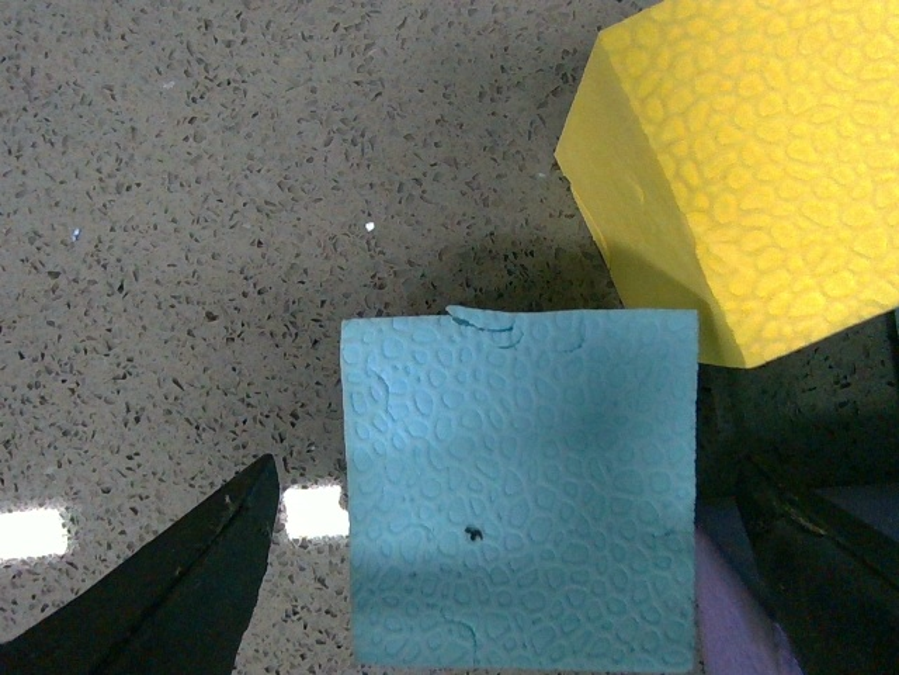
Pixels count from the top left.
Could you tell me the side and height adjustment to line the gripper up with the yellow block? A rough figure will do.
right: 3 centimetres and up: 5 centimetres
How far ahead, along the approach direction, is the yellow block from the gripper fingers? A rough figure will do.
1 centimetre
